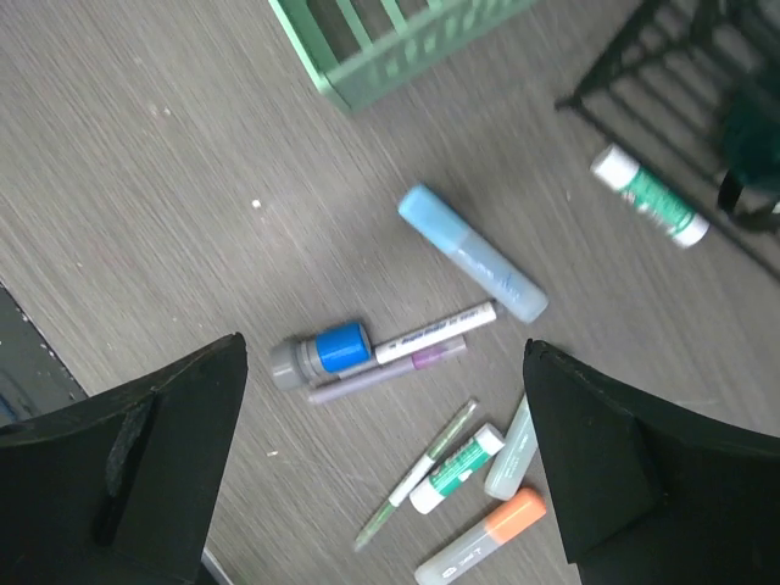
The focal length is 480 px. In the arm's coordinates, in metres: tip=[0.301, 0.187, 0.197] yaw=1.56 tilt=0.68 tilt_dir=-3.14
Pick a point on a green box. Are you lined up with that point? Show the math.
Green box: at (418, 39)
Where the gripper would land if it went straight down: (390, 268)
Offset right in the picture ~ 0.014 m
Offset up in the picture ~ 0.123 m
Picture right, in the arm's axes = (cos(yaw), sin(yaw)) = (cos(1.56), sin(1.56)) = (0.011, 1.000)
Picture up, in the arm's axes = (-sin(yaw), cos(yaw)) = (-1.000, 0.011)
Move = offset right * picture right + offset up * picture up = 0.014 * (0.011, 1.000) + 0.123 * (-1.000, 0.011) = (-0.123, 0.015) m
New position = tip + move = (0.301, 0.187) + (-0.123, 0.015) = (0.178, 0.202) m
Distance to move = sqrt((-0.123)**2 + 0.015**2) = 0.124 m
Lined up (within 0.02 m)? 0.124 >= 0.02, so no
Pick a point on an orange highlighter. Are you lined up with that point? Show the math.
Orange highlighter: at (513, 517)
Where the gripper would land if it went straight down: (390, 268)
Offset right in the picture ~ 0.093 m
Offset up in the picture ~ -0.182 m
Picture right, in the arm's axes = (cos(yaw), sin(yaw)) = (cos(1.56), sin(1.56)) = (0.011, 1.000)
Picture up, in the arm's axes = (-sin(yaw), cos(yaw)) = (-1.000, 0.011)
Move = offset right * picture right + offset up * picture up = 0.093 * (0.011, 1.000) + (-0.182) * (-1.000, 0.011) = (0.183, 0.091) m
New position = tip + move = (0.301, 0.187) + (0.183, 0.091) = (0.484, 0.278) m
Distance to move = sqrt(0.183**2 + 0.091**2) = 0.204 m
Lined up (within 0.02 m)? 0.204 >= 0.02, so no
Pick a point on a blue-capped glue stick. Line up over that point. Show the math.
Blue-capped glue stick: at (421, 207)
Where the gripper would land if it went straight down: (390, 268)
Offset right in the picture ~ 0.019 m
Offset up in the picture ~ 0.041 m
Picture right, in the arm's axes = (cos(yaw), sin(yaw)) = (cos(1.56), sin(1.56)) = (0.011, 1.000)
Picture up, in the arm's axes = (-sin(yaw), cos(yaw)) = (-1.000, 0.011)
Move = offset right * picture right + offset up * picture up = 0.019 * (0.011, 1.000) + 0.041 * (-1.000, 0.011) = (-0.041, 0.019) m
New position = tip + move = (0.301, 0.187) + (-0.041, 0.019) = (0.260, 0.206) m
Distance to move = sqrt((-0.041)**2 + 0.019**2) = 0.045 m
Lined up before moving (within 0.02 m)? 0.045 >= 0.02, so no
